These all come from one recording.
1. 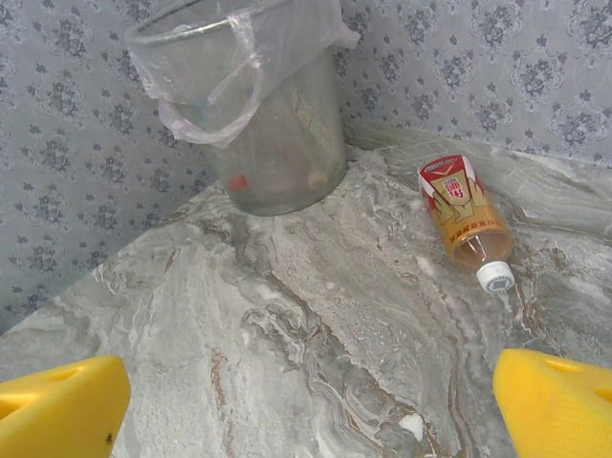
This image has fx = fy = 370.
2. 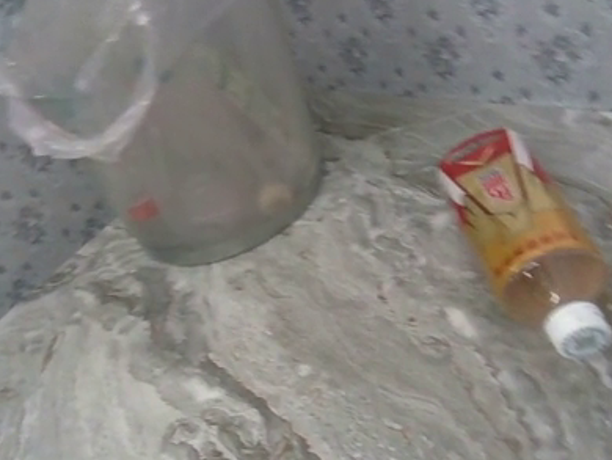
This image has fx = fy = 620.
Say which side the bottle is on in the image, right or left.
right
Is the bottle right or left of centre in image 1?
right
